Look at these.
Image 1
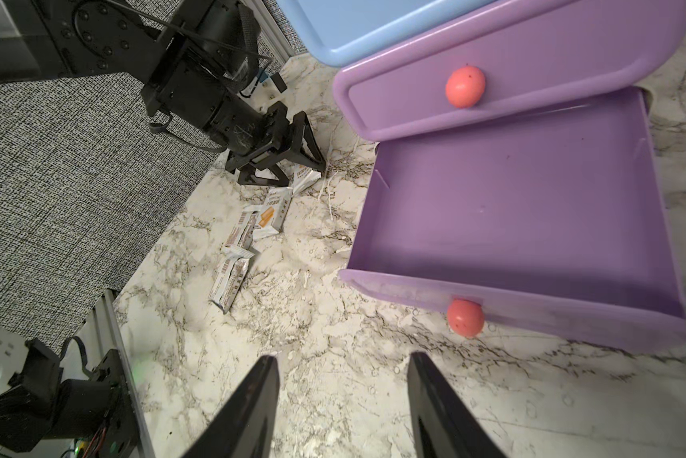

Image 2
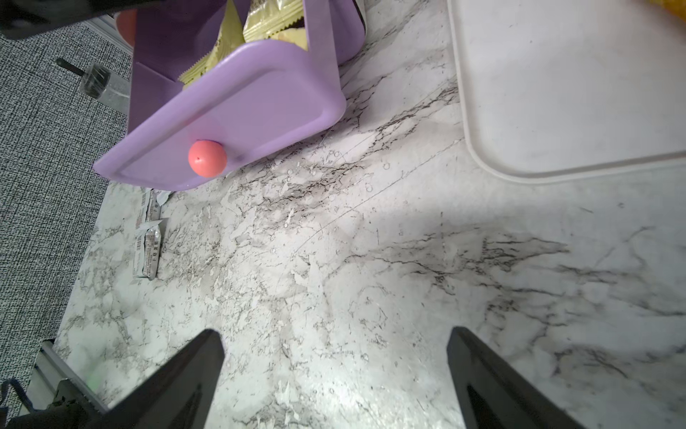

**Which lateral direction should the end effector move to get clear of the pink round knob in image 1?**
left

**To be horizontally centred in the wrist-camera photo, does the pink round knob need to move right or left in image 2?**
right

